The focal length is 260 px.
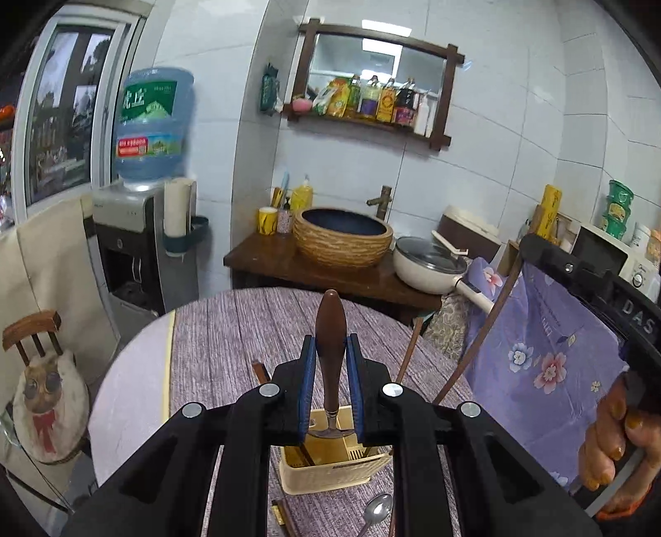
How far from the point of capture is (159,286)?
0.728m

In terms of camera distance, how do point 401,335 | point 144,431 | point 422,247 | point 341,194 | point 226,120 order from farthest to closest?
point 341,194
point 422,247
point 226,120
point 401,335
point 144,431

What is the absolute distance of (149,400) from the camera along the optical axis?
1.050 feet

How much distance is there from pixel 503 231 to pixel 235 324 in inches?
52.11

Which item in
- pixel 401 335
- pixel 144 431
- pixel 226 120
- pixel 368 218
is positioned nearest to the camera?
pixel 144 431

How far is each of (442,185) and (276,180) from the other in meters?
0.803

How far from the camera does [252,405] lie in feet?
0.228

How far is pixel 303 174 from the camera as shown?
115.0cm

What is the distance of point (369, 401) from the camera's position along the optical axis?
75 mm

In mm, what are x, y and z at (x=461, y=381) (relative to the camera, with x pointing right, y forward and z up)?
(312, 501, -266)

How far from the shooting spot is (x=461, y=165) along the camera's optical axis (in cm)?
103.1

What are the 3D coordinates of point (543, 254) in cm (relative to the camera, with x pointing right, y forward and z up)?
(12.9, 11.4, 1.0)

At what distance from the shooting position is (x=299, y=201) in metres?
1.133

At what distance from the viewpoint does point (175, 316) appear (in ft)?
1.728

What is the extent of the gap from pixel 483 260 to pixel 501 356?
39.0cm

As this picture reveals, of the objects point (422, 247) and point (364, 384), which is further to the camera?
point (422, 247)

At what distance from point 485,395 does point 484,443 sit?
953mm

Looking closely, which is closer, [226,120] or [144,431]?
[144,431]

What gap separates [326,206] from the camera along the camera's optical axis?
111.8 centimetres

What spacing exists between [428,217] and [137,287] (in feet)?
4.418

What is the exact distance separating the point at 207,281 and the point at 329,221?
1.915 feet

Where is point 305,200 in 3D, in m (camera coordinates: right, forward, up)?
(-0.116, 1.137, 0.313)

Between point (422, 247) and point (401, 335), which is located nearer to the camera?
point (401, 335)
